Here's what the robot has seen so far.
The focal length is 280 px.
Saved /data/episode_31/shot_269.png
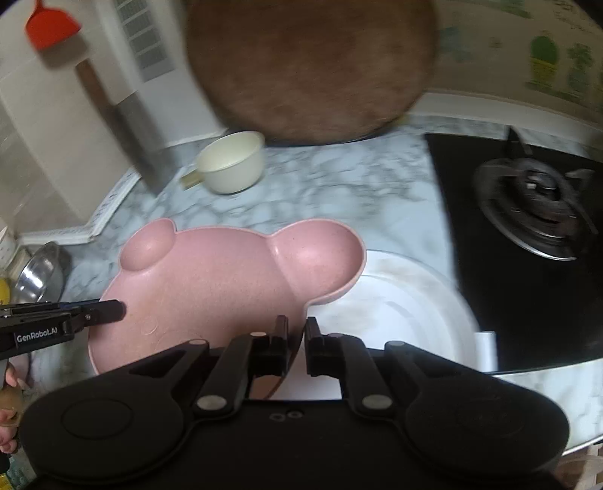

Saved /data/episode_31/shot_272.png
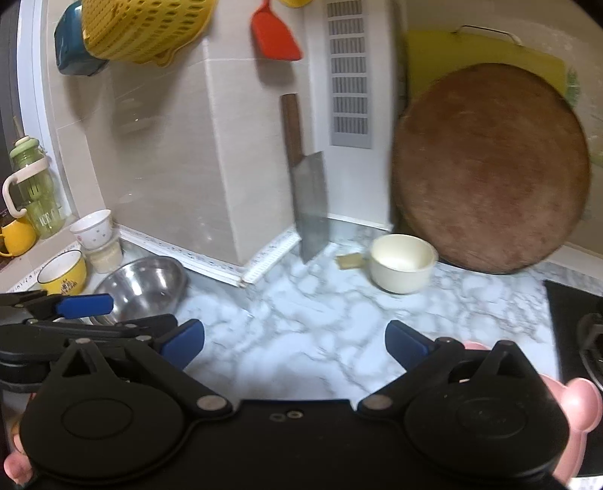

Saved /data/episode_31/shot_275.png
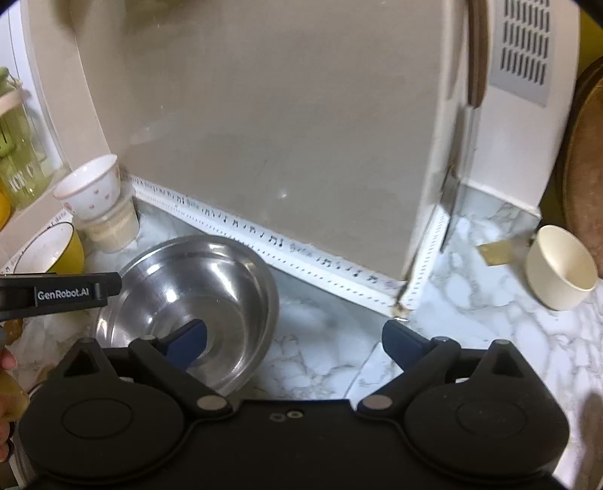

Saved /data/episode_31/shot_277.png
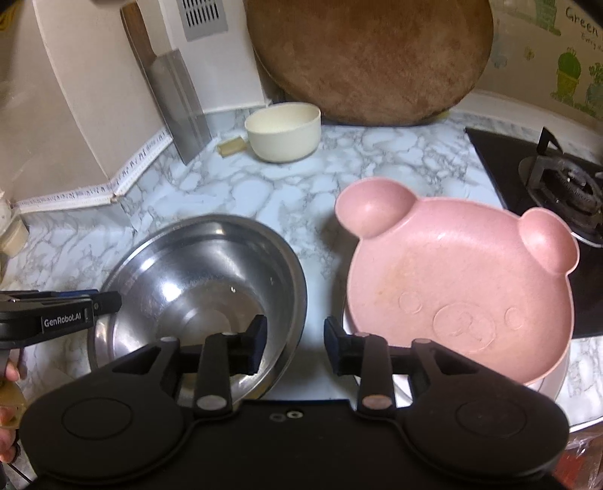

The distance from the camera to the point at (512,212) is 26.4 cm.
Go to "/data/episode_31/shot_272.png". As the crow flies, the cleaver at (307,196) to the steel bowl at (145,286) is 33.2 cm.
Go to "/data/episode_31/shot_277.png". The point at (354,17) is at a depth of 27.5 cm.
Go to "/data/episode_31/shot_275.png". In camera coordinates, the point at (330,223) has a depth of 20.2 cm.
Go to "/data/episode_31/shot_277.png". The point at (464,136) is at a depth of 39.0 cm.
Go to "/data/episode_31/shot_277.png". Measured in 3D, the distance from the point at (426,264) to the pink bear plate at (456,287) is 3.2 cm.
